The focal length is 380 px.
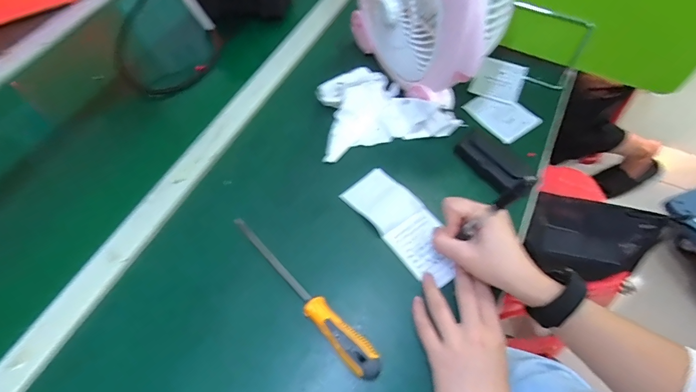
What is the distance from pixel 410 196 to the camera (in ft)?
1.54

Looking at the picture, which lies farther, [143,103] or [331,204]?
[143,103]

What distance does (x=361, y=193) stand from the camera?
472mm

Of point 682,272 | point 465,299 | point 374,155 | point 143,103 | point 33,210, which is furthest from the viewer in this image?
point 682,272

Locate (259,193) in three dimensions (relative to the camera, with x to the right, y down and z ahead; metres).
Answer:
(-0.113, -0.003, 0.480)

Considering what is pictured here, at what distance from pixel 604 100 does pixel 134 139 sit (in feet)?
3.42

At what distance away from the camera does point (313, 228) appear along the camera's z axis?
46.4 centimetres

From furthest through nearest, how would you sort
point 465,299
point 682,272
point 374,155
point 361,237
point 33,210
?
point 682,272 > point 33,210 > point 374,155 > point 361,237 > point 465,299

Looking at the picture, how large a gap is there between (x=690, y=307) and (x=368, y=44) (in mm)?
1154

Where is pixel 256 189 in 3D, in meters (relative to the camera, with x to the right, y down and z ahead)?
(-0.117, -0.009, 0.482)

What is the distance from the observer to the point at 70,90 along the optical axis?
0.86 metres

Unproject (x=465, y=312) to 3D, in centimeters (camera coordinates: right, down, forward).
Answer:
(11.8, 11.7, 37.7)

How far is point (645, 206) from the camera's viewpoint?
3.810 feet

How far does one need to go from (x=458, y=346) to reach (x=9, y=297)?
0.84 metres

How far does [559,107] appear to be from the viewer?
0.53 metres

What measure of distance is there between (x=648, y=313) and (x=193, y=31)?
1.40 metres

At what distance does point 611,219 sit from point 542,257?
13.2 cm

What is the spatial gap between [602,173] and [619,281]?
2.097 ft

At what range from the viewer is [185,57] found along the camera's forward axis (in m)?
0.71

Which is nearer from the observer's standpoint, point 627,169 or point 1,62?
point 1,62

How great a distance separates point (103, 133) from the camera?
652 mm

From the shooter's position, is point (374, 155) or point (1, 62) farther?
point (1, 62)

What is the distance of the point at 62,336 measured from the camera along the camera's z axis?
15.48 inches
